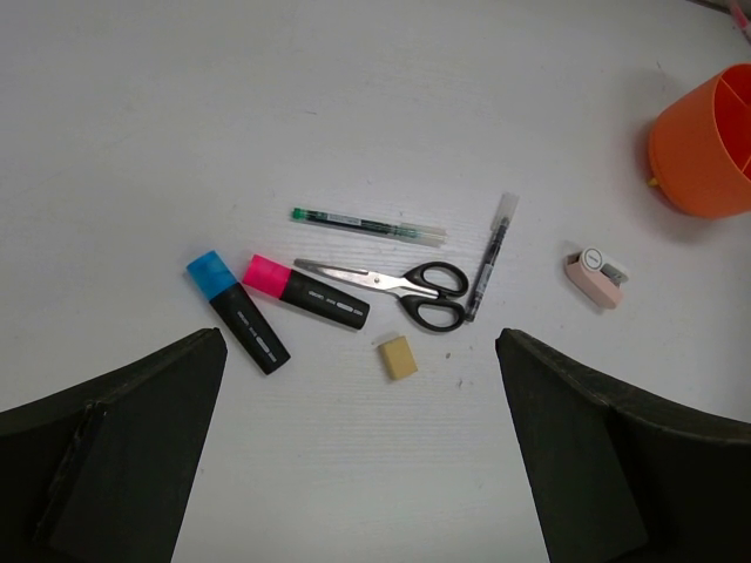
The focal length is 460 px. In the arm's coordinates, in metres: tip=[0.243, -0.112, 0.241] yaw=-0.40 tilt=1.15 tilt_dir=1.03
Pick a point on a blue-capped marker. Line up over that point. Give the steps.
Blue-capped marker: pixel (215, 280)
Spot straight below the gripper: (286, 376)
Error right in the picture ≈ -0.058 m
Error up in the picture ≈ 0.070 m
Picture right, in the arm's axes = (cos(yaw), sin(yaw)) = (cos(-0.40), sin(-0.40)) = (0.921, -0.389)
Picture up, in the arm's axes = (-sin(yaw), cos(yaw)) = (0.389, 0.921)
Move = error right · picture right + error up · picture up = -0.058 · (0.921, -0.389) + 0.070 · (0.389, 0.921) = (-0.026, 0.087) m
Target = tip + move = (0.243, -0.112) + (-0.026, 0.087) = (0.217, -0.025) m
Length of the move = √((-0.026)² + 0.087²) = 0.091 m
Already lined up (within 0.02 m)? 0.091 ≥ 0.02, so no
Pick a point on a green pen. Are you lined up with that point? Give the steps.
Green pen: pixel (405, 231)
Spot straight below the gripper: (286, 376)
Error right in the picture ≈ 0.099 m
Error up in the picture ≈ 0.129 m
Picture right, in the arm's axes = (cos(yaw), sin(yaw)) = (cos(-0.40), sin(-0.40)) = (0.921, -0.389)
Picture up, in the arm's axes = (-sin(yaw), cos(yaw)) = (0.389, 0.921)
Move = error right · picture right + error up · picture up = 0.099 · (0.921, -0.389) + 0.129 · (0.389, 0.921) = (0.141, 0.080) m
Target = tip + move = (0.243, -0.112) + (0.141, 0.080) = (0.384, -0.032) m
Length of the move = √(0.141² + 0.080²) = 0.162 m
Lined up (within 0.02 m)? 0.162 ≥ 0.02, so no
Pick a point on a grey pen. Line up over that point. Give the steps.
Grey pen: pixel (509, 199)
Spot straight below the gripper: (286, 376)
Error right in the picture ≈ 0.215 m
Error up in the picture ≈ 0.177 m
Picture right, in the arm's axes = (cos(yaw), sin(yaw)) = (cos(-0.40), sin(-0.40)) = (0.921, -0.389)
Picture up, in the arm's axes = (-sin(yaw), cos(yaw)) = (0.389, 0.921)
Move = error right · picture right + error up · picture up = 0.215 · (0.921, -0.389) + 0.177 · (0.389, 0.921) = (0.267, 0.079) m
Target = tip + move = (0.243, -0.112) + (0.267, 0.079) = (0.510, -0.033) m
Length of the move = √(0.267² + 0.079²) = 0.278 m
Already lined up (within 0.02 m)? 0.278 ≥ 0.02, so no
